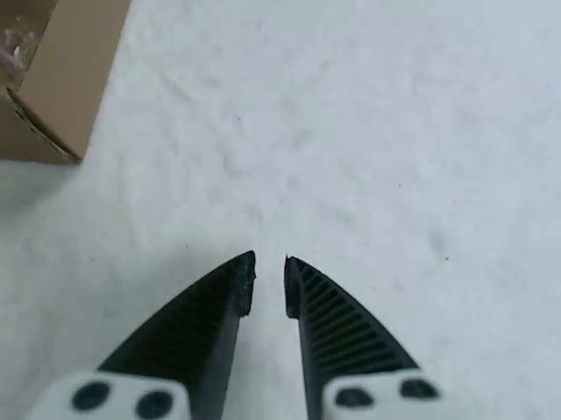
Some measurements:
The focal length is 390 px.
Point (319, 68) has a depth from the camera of 198 mm.
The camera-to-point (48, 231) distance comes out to 172 mm.
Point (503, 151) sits 184 mm from the camera.
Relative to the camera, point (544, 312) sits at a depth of 160 mm.
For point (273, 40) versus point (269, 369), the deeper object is point (273, 40).
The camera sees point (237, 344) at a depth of 155 mm.
